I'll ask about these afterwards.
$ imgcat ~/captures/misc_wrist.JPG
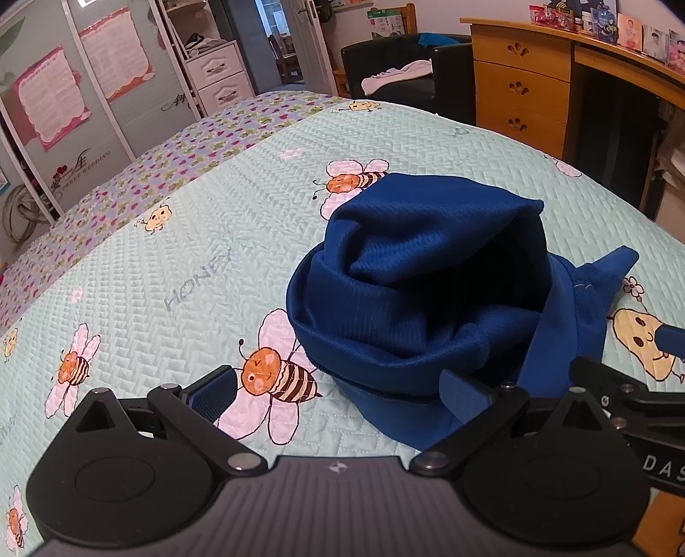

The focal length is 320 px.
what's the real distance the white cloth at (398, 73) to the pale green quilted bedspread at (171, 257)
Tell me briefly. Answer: Somewhere around 143.1 centimeters.
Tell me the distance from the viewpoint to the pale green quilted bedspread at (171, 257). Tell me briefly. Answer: Roughly 49.8 centimeters from the viewpoint.
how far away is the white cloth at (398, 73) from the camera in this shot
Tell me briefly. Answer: That's 129.9 centimeters.
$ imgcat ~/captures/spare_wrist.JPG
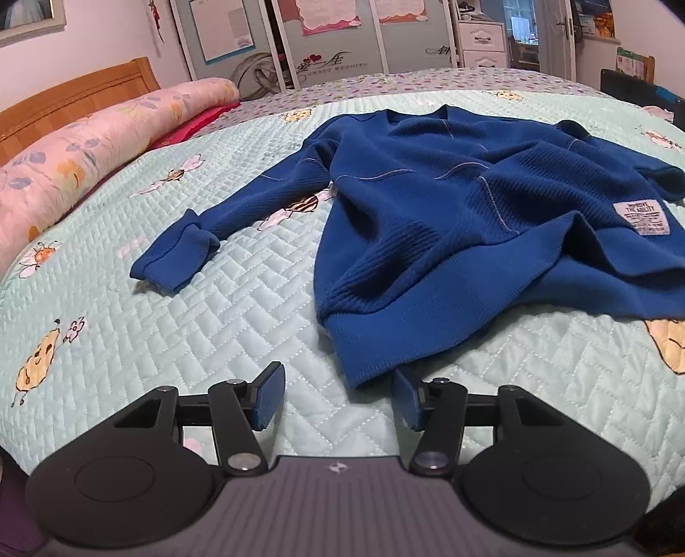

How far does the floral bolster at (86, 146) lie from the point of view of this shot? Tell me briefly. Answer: About 57.9 centimeters from the camera.
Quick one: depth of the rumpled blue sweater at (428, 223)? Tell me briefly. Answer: Approximately 19.6 centimeters.
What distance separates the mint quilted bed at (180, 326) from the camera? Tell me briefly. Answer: It's 23.2 centimeters away.
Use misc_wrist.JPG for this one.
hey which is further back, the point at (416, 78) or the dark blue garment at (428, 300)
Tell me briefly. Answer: The point at (416, 78), by depth.
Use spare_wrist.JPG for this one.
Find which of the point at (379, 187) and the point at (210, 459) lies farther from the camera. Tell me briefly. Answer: That would be the point at (379, 187).
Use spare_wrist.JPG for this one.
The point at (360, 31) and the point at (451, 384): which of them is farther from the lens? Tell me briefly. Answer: The more distant is the point at (360, 31).
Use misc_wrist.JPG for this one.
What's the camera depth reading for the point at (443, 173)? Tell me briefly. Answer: It's about 45.8 centimeters away.
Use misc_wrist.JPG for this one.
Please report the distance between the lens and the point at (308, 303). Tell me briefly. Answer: I'd estimate 22.8 centimeters.
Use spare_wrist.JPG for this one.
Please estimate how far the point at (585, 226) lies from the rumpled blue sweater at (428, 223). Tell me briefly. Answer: approx 11.4 centimeters
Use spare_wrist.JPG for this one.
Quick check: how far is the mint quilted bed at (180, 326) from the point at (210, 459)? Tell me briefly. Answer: I'd say 12.4 centimeters.
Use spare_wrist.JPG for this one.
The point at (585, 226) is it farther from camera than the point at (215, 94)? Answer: No.
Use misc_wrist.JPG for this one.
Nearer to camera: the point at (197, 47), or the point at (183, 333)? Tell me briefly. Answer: The point at (183, 333), by the look of it.
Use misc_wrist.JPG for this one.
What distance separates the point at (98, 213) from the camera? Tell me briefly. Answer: Maybe 83.5 centimeters.
